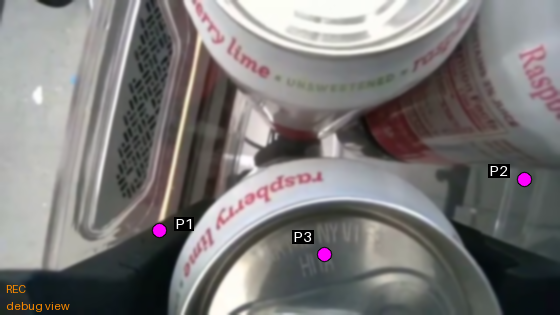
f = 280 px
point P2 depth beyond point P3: 11cm.
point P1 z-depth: 8cm.
